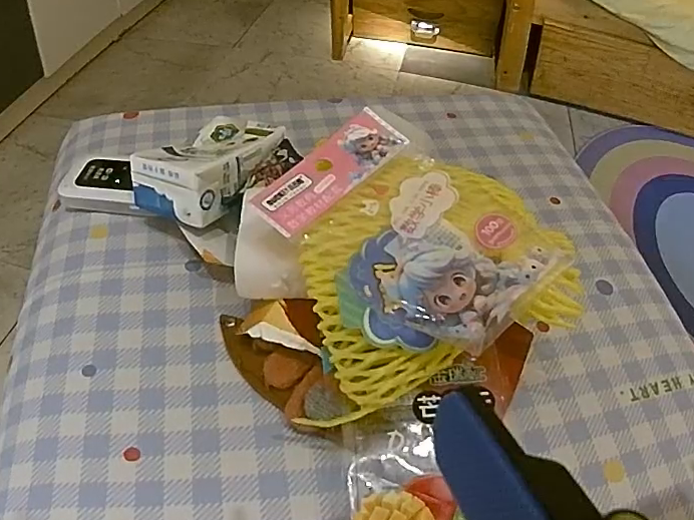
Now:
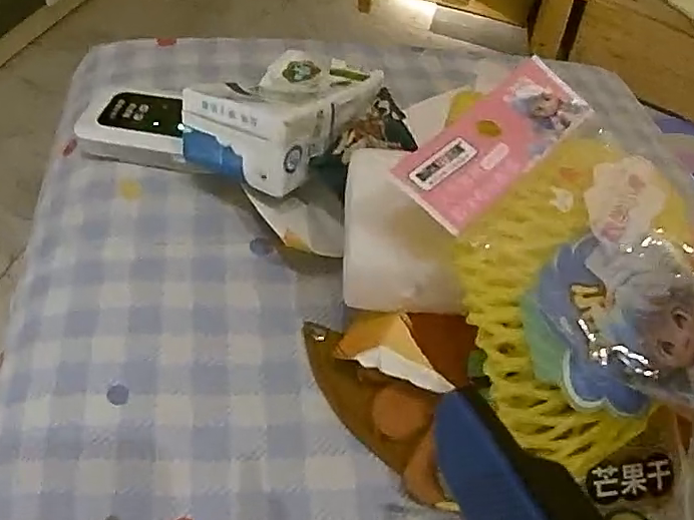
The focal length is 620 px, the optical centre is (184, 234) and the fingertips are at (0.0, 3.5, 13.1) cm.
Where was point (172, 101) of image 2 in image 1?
[127, 164]
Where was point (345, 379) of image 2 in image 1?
[245, 349]
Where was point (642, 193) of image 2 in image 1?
[437, 196]
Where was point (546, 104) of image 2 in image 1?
[369, 142]
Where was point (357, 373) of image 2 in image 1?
[252, 344]
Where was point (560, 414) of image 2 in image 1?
[366, 351]
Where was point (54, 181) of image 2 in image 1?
[46, 231]
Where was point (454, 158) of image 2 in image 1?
[295, 188]
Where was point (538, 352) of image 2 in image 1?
[347, 310]
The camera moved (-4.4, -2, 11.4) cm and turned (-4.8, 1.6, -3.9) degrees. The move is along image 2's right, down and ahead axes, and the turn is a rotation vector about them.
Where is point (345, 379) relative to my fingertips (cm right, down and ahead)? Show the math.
In image 1: (245, 349)
Lens distortion: small
With the camera's turn undone = (245, 349) rotated by (4.8, -1.6, 3.9) degrees = (221, 299)
Disparity in x = 221 − 345 = -124 px
Pixels from centre = 221 − 184 = 37 px
Depth = (focal length × move right − pixels from centre × move ahead) / disparity = (620 × (-4.4) − 37 × 11.4) / (-124) = (-2728 − 421.8) / (-124) = -3149.8 / (-124) = 25.4 cm
Right of the camera ≈ 6.9 cm
Down from the camera ≈ 6.2 cm
Offset = (right, down, depth) − fingertips = (6.9, 6.2, 25.4) − (0.0, 3.5, 13.1) = (6.9, 2.7, 12.3) cm
Between the fingers? no
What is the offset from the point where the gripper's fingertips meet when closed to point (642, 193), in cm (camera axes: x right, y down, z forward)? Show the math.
In image 1: (437, 196)
Lens distortion: too large to triangulate
Depth by eye ≈ 17.7 cm
Right of the camera ≈ 16.4 cm
Down from the camera ≈ -1.5 cm
Offset = (right, down, depth) − fingertips = (16.4, -1.5, 17.7) − (0.0, 3.5, 13.1) = (16.4, -5.0, 4.6) cm
Between the fingers? no
